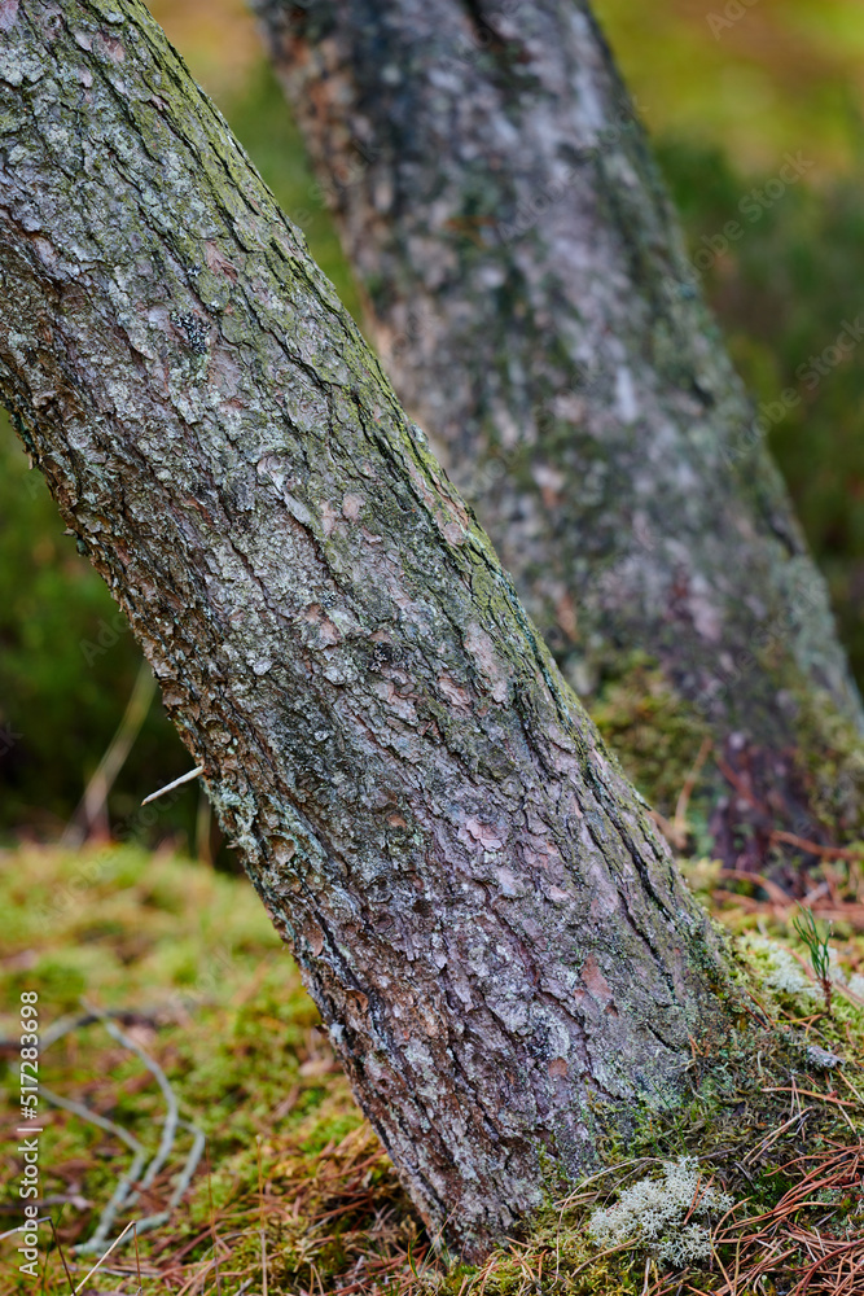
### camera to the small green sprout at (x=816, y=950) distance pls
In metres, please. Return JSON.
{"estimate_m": 0.631}

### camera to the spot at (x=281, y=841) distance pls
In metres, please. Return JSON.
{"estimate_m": 0.594}

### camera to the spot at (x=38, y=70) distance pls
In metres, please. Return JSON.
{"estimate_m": 0.530}

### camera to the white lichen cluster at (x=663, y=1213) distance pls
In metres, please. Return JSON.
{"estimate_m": 0.589}

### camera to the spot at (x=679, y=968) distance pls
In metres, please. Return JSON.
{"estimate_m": 0.618}

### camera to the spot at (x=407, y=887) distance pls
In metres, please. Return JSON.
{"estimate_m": 0.585}

